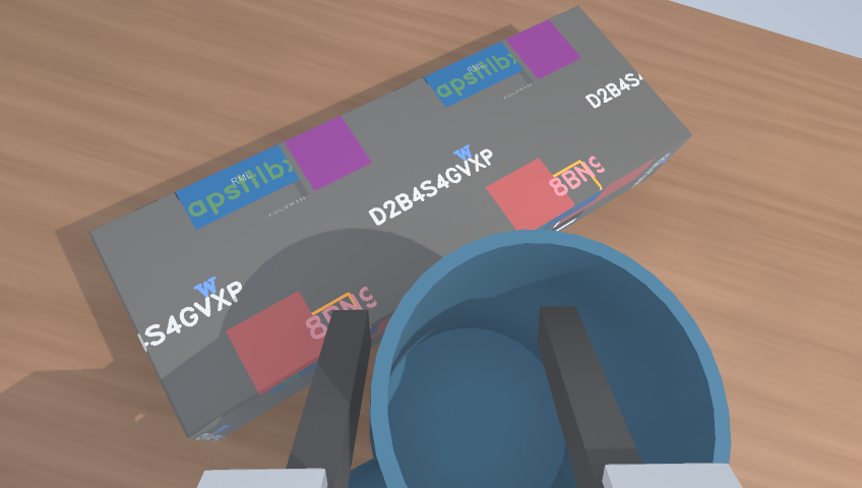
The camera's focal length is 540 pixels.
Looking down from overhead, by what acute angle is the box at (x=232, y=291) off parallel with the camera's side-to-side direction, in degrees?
33
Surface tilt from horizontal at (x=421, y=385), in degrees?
0
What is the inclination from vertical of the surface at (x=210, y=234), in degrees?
90
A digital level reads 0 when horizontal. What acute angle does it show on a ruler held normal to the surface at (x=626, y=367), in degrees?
0
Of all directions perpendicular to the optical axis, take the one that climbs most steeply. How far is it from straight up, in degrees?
68
